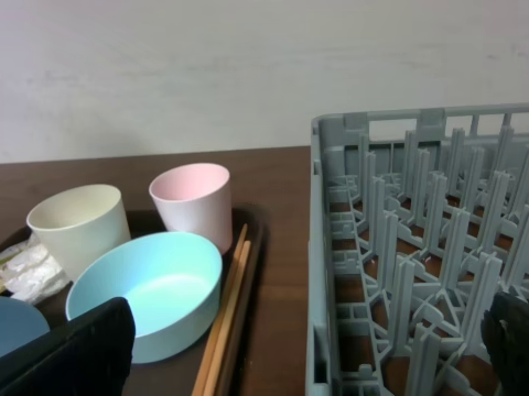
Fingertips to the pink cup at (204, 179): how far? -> The pink cup at (204, 179) is 30.4 centimeters away.
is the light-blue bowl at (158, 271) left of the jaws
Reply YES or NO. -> YES
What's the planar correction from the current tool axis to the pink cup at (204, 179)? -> In the gripper's own frame, pointing the fingers straight at the pink cup at (204, 179) calls for a shift of 10.5 centimeters left and 6.9 centimeters down.
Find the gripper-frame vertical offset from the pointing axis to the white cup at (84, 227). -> The TCP, moving up or down in gripper coordinates to center on the white cup at (84, 227), needs to go 7.6 centimeters down.
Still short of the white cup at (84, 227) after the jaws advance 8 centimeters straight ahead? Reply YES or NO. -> YES
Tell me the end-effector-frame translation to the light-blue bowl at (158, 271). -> The gripper should go 13.7 centimeters left, 13.1 centimeters down and 20.2 centimeters forward.
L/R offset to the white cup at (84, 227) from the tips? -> Close to 18.4 centimeters left.
